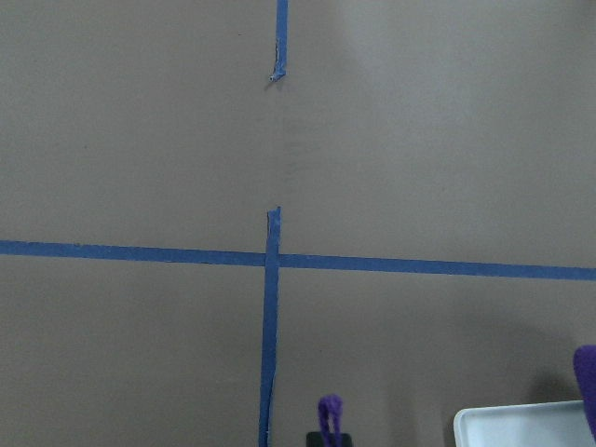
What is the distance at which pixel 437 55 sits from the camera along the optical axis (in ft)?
1.268

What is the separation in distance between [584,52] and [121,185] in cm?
43.2

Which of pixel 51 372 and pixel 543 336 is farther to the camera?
pixel 543 336

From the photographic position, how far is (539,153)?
0.362m

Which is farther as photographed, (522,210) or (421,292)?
(522,210)

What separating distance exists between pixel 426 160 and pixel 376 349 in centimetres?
15.5

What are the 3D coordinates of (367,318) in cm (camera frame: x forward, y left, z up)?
(29.9, -4.8, -6.4)

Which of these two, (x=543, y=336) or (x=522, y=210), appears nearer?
(x=543, y=336)

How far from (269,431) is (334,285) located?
10.3 cm

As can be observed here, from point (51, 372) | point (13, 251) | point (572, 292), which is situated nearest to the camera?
point (51, 372)

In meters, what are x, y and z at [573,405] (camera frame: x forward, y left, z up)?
(0.292, -0.186, -0.122)

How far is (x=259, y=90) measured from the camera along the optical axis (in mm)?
354

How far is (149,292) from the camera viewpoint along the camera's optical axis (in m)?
0.290

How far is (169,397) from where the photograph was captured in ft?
0.885

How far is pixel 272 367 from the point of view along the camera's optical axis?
0.282m

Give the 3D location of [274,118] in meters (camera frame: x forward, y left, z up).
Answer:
(0.346, 0.019, 0.086)

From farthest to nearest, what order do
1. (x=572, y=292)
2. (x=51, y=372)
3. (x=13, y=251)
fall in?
(x=572, y=292) > (x=13, y=251) > (x=51, y=372)

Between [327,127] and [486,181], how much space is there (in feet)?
0.442

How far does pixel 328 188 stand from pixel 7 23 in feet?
0.965

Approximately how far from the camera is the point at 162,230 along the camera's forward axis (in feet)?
1.001

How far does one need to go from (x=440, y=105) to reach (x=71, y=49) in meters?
0.307

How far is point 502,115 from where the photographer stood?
37.1 centimetres

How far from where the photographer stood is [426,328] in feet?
0.987
